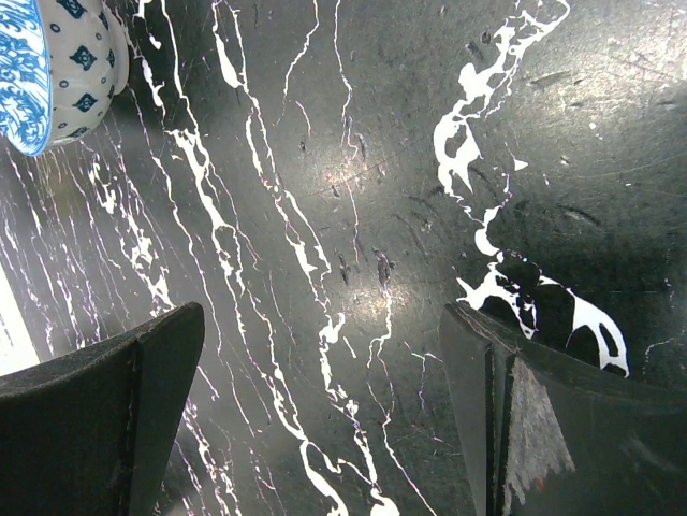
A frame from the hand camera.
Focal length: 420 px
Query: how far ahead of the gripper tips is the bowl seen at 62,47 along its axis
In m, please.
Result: 0.125 m.
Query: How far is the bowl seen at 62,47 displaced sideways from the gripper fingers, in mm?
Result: Looks like 124 mm to the left.
